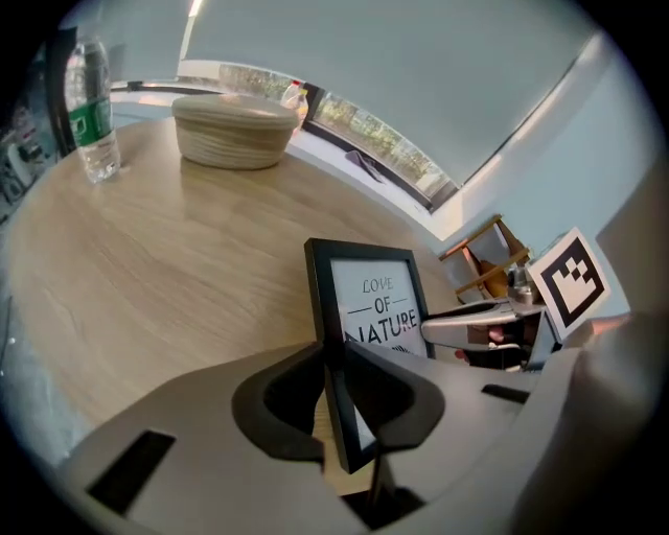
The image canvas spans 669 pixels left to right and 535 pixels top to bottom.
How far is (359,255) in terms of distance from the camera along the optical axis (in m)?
0.140

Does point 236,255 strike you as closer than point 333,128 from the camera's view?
Yes

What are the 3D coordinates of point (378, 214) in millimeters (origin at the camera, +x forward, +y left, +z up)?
(378, -107, 129)

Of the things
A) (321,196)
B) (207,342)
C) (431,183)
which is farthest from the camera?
(431,183)

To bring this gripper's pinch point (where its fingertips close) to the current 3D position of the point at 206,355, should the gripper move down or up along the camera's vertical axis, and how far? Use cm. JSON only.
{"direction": "down", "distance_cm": 2.5}

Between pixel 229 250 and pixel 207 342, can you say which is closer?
pixel 207 342

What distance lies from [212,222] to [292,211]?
115 mm

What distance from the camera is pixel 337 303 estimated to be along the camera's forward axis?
12.0 cm

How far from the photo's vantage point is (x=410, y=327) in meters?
0.154

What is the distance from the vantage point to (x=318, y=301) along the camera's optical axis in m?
0.115

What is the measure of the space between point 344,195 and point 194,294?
32.5 centimetres

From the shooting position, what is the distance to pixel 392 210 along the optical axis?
0.720 meters

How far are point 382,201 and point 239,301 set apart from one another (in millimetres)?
726

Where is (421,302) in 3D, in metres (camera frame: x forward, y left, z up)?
(0.164, -0.097, -0.041)

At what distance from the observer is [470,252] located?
2.742ft

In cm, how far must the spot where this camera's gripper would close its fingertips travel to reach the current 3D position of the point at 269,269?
11.7

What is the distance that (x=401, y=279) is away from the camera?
0.160 meters

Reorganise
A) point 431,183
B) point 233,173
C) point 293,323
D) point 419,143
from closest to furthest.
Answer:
point 293,323
point 233,173
point 419,143
point 431,183

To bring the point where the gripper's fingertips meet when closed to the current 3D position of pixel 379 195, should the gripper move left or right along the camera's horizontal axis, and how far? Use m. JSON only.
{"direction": "right", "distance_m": 0.196}

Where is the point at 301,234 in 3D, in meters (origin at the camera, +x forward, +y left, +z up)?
(0.222, 0.050, 0.045)

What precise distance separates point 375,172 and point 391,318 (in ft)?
3.048

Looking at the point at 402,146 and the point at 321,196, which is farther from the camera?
the point at 402,146

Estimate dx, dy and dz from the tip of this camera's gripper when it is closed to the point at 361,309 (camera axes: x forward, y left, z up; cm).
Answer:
(2.0, -1.3, 1.6)

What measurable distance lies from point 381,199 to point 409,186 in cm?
44.1

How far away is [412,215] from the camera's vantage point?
29.68 inches

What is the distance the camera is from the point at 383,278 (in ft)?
0.488

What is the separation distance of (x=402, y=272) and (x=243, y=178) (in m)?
0.279
